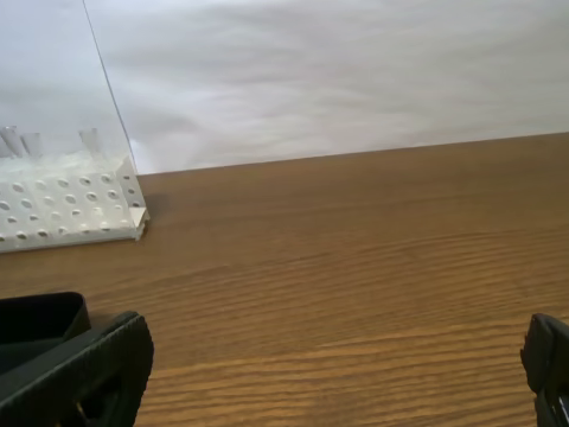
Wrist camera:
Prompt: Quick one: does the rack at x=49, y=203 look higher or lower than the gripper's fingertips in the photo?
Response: Higher.

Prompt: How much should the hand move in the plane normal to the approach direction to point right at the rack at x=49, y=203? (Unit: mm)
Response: 316mm left, 110mm down.

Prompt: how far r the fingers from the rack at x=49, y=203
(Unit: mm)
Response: 445mm.

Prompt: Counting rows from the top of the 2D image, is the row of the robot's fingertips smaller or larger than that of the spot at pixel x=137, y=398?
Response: Smaller.

